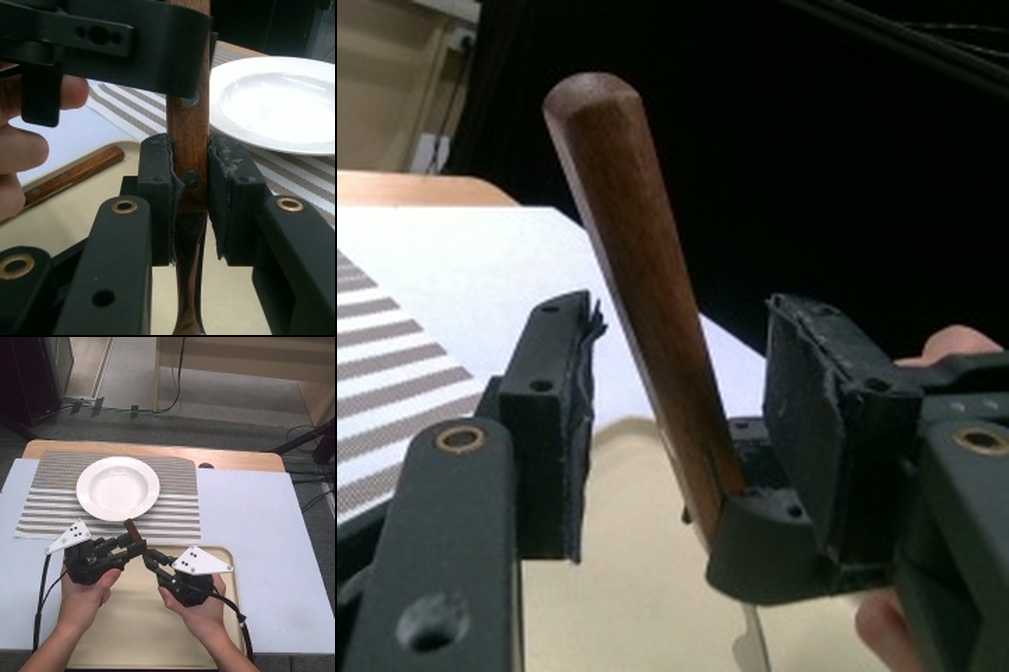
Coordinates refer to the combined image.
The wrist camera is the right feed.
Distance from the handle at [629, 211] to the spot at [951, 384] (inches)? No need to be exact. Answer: approximately 4 inches
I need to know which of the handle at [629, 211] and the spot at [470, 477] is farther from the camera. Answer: the handle at [629, 211]
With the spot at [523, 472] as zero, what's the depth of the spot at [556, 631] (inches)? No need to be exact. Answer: approximately 6 inches
